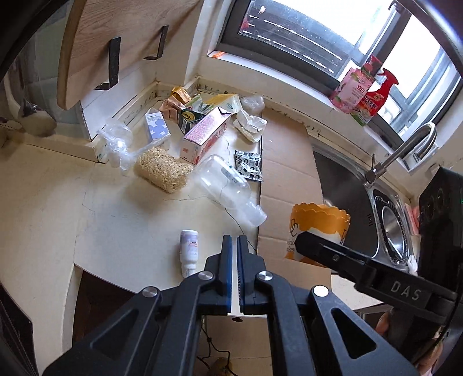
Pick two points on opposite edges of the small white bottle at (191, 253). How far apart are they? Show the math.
Real size ≈ 2.4 cm
Endpoints: (179, 253), (198, 253)
Size in the image = 198 - 179 = 19 px
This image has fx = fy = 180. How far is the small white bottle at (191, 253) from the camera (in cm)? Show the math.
Depth = focal length · real size / size in the image = 180 · 2.4 / 19 = 22.7 cm
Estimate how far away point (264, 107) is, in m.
0.497
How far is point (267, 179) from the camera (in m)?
0.345
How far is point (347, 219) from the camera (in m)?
0.130
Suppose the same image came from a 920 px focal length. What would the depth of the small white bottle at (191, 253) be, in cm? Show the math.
Depth = focal length · real size / size in the image = 920 · 2.4 / 19 = 116.2 cm
